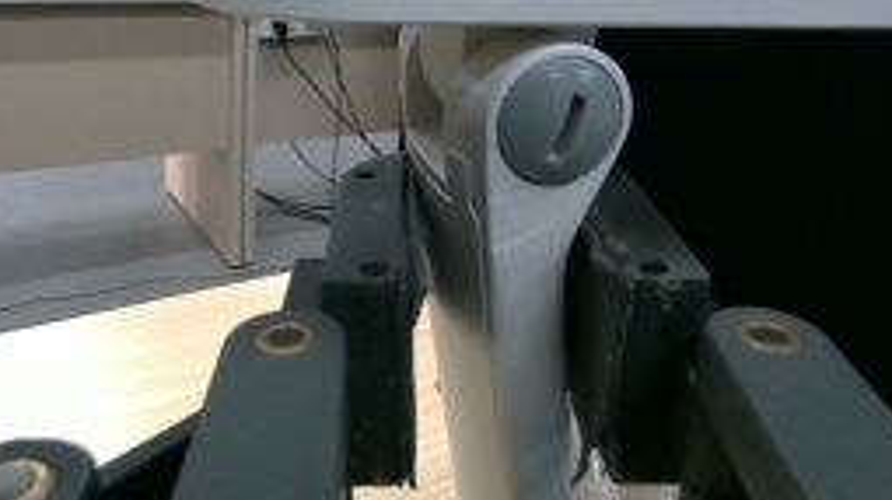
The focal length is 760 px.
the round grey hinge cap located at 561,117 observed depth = 8 cm
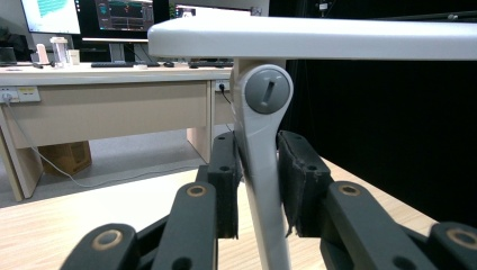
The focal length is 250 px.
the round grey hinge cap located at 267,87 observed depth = 8 cm
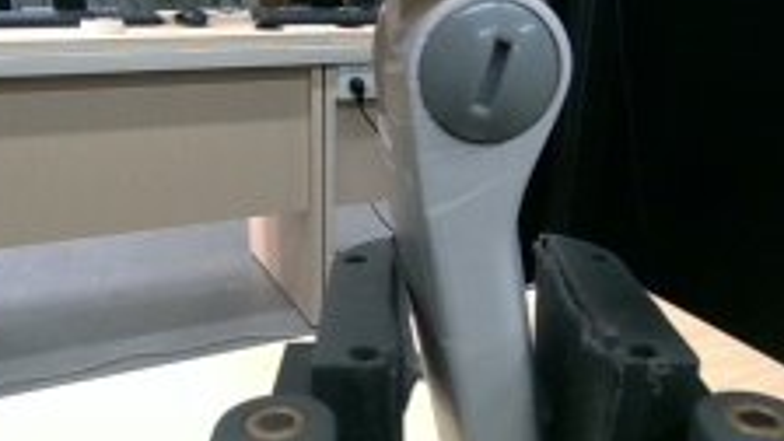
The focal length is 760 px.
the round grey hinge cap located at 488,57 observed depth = 7 cm
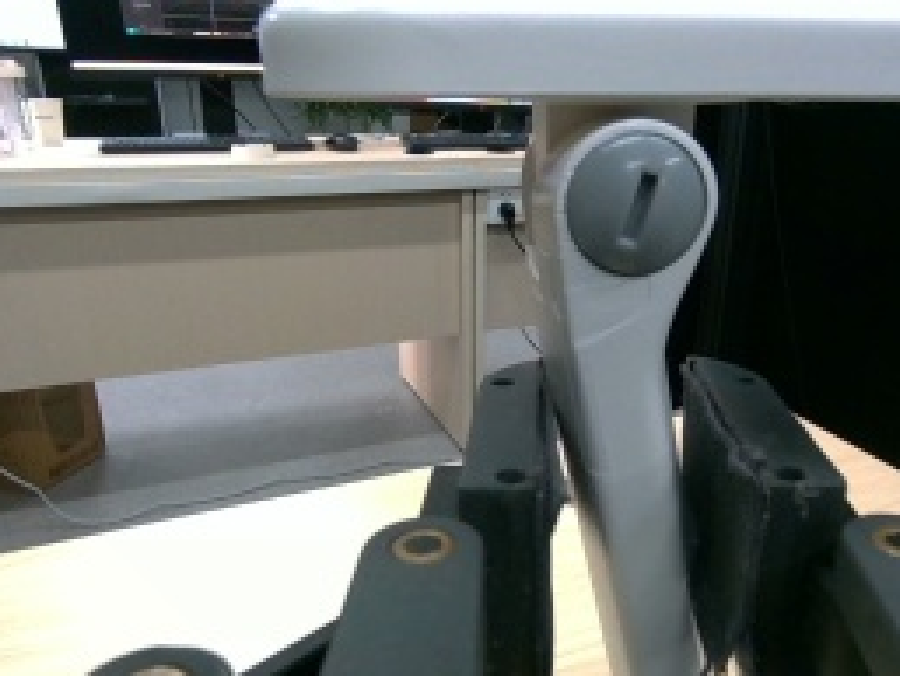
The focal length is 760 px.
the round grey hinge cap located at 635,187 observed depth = 7 cm
